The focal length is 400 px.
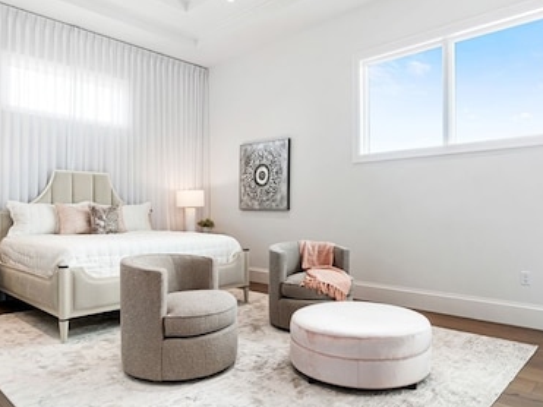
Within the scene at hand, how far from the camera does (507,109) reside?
3665 millimetres

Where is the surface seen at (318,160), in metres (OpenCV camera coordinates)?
(0.58, -0.52, 4.97)

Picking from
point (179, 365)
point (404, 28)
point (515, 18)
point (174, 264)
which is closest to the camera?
point (179, 365)

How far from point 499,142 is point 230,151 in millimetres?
3681

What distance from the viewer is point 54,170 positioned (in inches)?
190

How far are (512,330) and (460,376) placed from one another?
4.23ft

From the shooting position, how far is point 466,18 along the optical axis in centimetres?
381

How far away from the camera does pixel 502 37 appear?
3.70 metres

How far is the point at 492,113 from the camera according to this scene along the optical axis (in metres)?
3.75

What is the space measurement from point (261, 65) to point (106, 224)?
3.00 m

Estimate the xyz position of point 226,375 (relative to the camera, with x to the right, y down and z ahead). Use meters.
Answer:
(-0.28, 1.05, 2.43)

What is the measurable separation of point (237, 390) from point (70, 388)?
936 mm

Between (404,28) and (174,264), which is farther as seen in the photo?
(404,28)

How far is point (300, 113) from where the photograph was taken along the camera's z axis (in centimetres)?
517

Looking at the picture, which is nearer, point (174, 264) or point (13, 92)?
point (174, 264)

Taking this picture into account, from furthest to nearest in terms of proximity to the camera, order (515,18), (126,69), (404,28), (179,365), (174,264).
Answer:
(126,69), (404,28), (515,18), (174,264), (179,365)

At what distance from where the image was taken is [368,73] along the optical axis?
4.62 m

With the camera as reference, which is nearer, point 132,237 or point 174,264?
point 174,264

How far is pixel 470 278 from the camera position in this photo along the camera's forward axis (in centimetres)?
373

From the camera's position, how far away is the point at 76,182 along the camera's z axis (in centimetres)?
491

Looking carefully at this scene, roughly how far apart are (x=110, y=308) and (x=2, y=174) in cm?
231

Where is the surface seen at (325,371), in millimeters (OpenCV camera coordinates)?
(302, 937, 2221)

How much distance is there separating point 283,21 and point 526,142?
9.92ft
